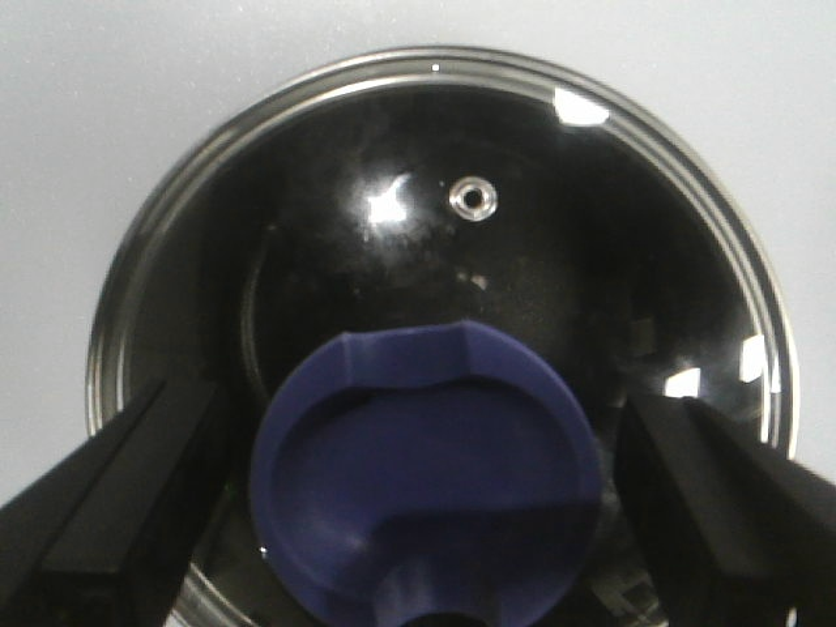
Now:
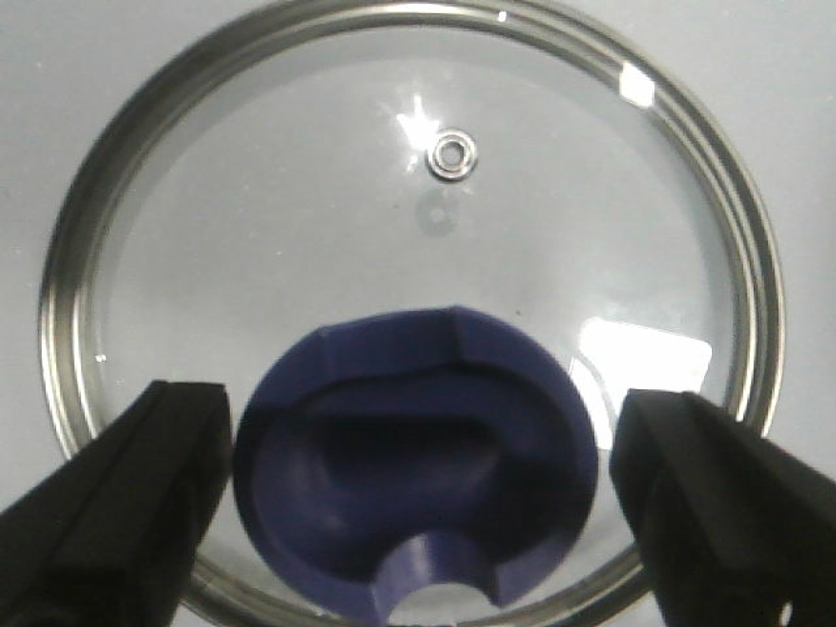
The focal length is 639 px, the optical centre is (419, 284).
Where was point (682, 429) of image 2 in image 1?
on the gripper
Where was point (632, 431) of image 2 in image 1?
on the gripper
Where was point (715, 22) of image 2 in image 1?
out of view
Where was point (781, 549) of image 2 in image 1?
on the gripper
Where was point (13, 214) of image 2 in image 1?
out of view
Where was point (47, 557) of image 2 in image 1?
on the gripper
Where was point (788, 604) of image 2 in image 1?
on the gripper
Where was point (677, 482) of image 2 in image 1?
on the gripper
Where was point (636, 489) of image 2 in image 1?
on the gripper
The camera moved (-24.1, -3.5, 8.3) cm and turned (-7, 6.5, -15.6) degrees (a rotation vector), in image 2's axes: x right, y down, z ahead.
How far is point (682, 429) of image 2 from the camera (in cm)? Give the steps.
Match in image 1: it moves with the camera, so can't triangulate
Depth by eye ~ 9.7 cm
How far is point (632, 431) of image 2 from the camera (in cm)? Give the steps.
Match in image 1: it moves with the camera, so can't triangulate
Depth by eye ~ 10.2 cm
